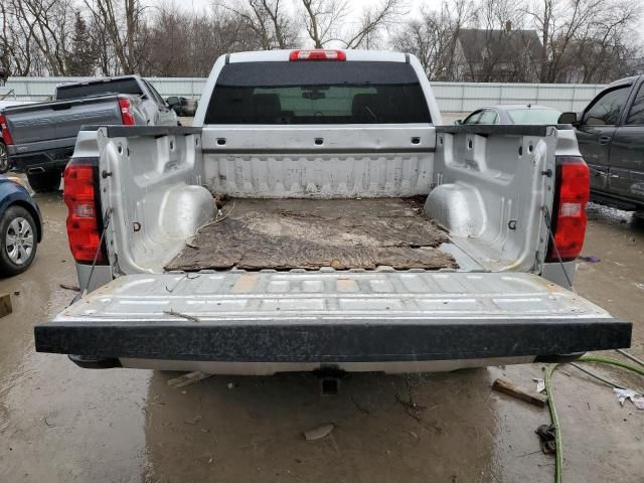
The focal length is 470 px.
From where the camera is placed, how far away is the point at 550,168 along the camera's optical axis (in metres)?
2.29

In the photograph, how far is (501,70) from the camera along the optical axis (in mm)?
42969

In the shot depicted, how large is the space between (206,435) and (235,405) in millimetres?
314

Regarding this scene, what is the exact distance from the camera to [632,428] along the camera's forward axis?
282cm

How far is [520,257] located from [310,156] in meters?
2.22

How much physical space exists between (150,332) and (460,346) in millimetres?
1160

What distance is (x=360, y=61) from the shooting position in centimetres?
418

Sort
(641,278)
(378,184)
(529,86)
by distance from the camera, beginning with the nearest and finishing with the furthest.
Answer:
(378,184), (641,278), (529,86)

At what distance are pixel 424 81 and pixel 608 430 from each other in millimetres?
3007

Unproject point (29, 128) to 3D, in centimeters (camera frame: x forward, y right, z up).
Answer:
(840, -518, 201)

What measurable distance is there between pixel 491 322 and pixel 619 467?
149 cm

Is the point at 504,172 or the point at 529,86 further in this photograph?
the point at 529,86

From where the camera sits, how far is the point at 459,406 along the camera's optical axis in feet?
9.99

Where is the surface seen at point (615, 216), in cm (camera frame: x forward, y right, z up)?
(808, 500, 42)

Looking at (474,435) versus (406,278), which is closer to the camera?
(406,278)

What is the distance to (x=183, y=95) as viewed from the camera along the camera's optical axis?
84.5 ft

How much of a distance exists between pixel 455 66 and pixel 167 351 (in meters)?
47.0

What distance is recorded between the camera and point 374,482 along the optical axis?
7.93ft

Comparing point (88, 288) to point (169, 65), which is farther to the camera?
point (169, 65)

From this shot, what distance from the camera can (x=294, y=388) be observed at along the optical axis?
323 cm

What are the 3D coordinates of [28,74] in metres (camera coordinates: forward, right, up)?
(35.53, -22.01, 12.50)

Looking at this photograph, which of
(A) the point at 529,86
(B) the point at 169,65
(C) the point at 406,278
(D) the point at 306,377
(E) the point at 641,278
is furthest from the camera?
(B) the point at 169,65

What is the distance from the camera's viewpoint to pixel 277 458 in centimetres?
259
